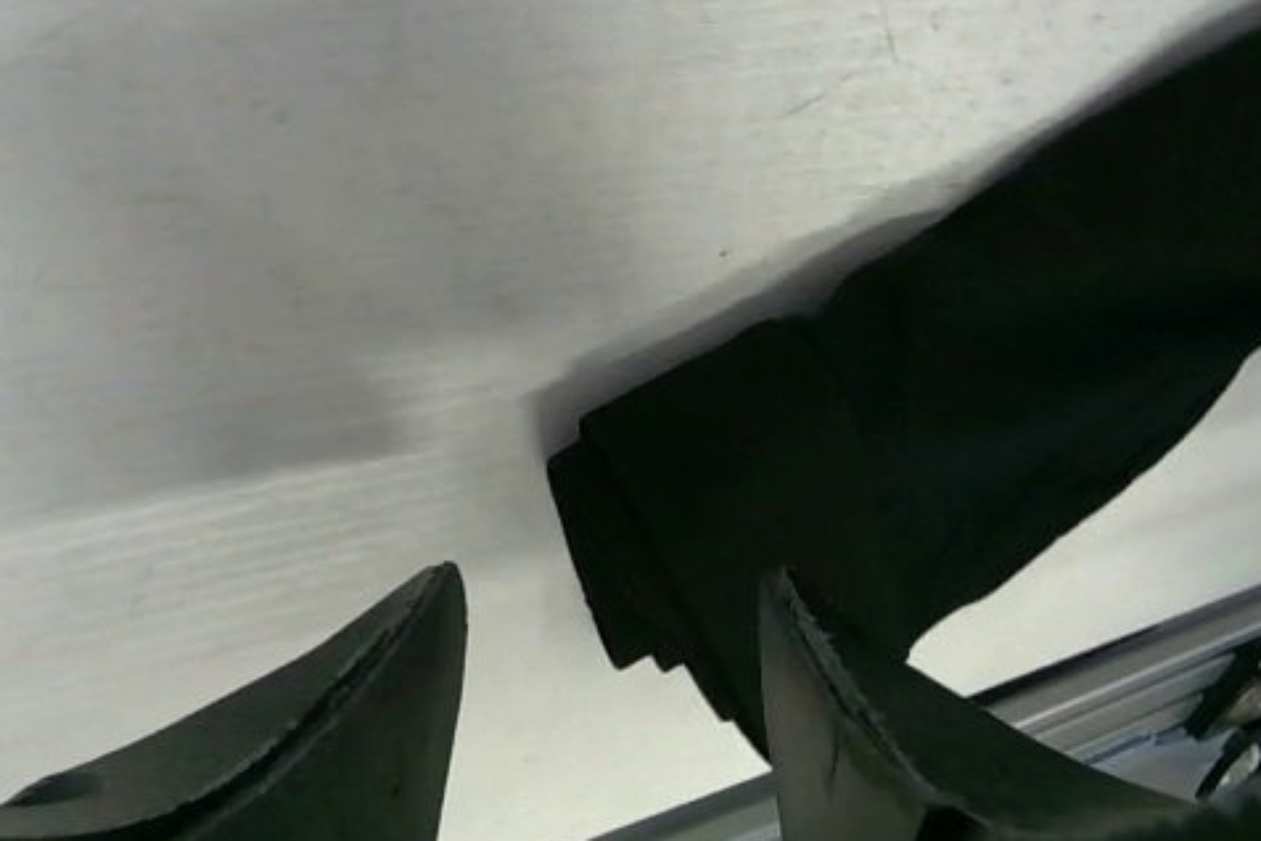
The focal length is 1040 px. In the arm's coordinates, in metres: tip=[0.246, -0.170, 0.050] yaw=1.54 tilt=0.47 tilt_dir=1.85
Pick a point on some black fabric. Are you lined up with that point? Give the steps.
Black fabric: at (894, 442)
Going straight down, the gripper lands at: (522, 426)
Gap right in the picture: about 0.068 m
Gap up in the picture: about -0.016 m
Picture right, in the arm's axes = (cos(yaw), sin(yaw)) = (cos(1.54), sin(1.54)) = (0.031, 1.000)
Picture up, in the arm's axes = (-sin(yaw), cos(yaw)) = (-1.000, 0.031)
Move = gap right * picture right + gap up * picture up = 0.068 * (0.031, 1.000) + (-0.016) * (-1.000, 0.031) = (0.018, 0.068) m
Goal = tip + move = (0.246, -0.170) + (0.018, 0.068) = (0.264, -0.102) m
Distance to move = sqrt(0.018^2 + 0.068^2) = 0.070 m
Lined up (within 0.02 m)? 0.070 >= 0.02, so no
